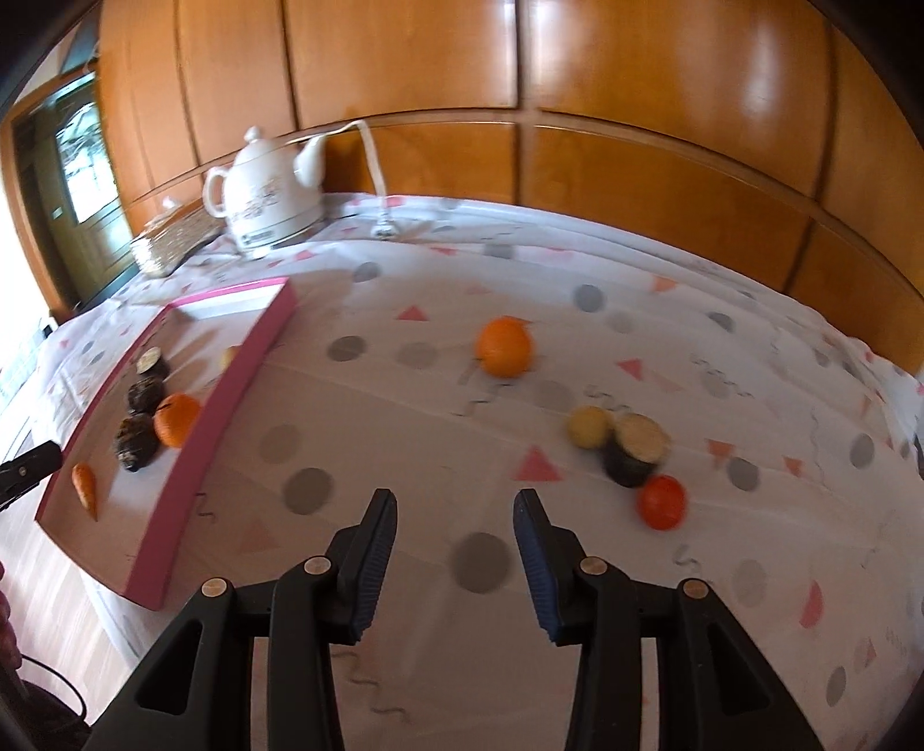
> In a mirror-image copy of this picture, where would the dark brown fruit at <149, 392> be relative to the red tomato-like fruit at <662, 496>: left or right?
Right.
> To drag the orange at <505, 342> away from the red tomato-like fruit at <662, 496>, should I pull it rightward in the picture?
No.
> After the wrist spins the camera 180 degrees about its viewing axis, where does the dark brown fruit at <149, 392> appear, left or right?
Right.
